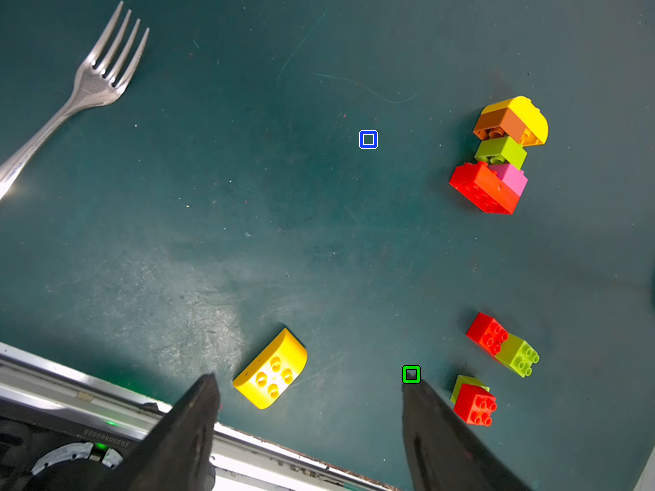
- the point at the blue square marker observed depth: 25.4cm
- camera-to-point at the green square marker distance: 31.2cm
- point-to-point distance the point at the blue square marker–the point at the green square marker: 23.8cm
